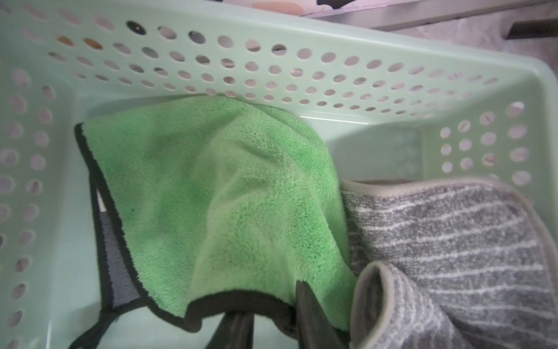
> Estimate how far from the lens the pale green basket is.
Options: 1.4 inches | 3.9 inches | 6.4 inches | 2.3 inches
6.4 inches
> Can the hand, opened 4 inches, get around the green dishcloth?
Options: No | Yes
No
> Now find how far the grey striped cloth located at (x=462, y=234) is from the green dishcloth located at (x=214, y=173).
Options: 3.3 inches | 6.4 inches
6.4 inches
> What's the distance to the green dishcloth from the camera position?
Options: 5.2 inches | 9.1 inches
5.2 inches
